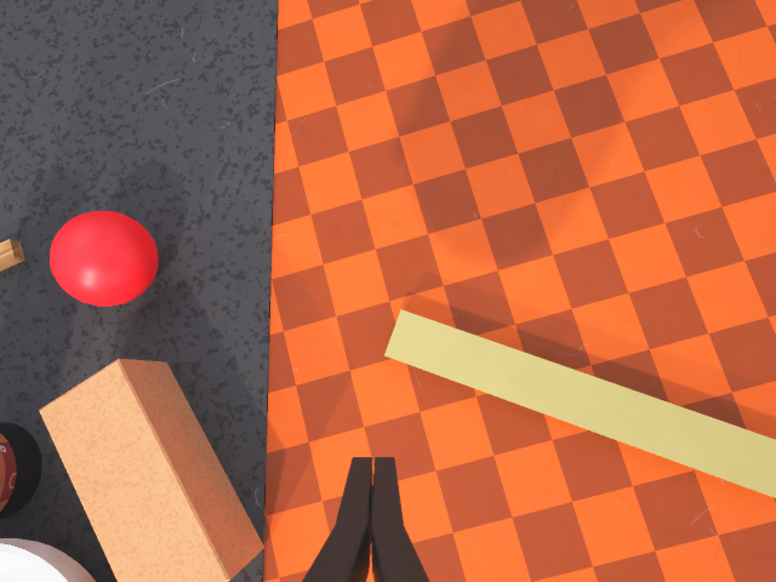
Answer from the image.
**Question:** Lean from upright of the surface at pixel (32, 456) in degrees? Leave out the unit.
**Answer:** 0

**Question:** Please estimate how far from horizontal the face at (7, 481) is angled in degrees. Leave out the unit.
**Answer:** 90

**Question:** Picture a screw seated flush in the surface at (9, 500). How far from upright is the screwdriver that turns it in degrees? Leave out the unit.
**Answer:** 89

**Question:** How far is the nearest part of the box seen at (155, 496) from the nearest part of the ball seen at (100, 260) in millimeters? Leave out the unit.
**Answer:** 29

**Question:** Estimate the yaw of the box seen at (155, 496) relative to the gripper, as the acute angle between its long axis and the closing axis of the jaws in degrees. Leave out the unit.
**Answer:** 58

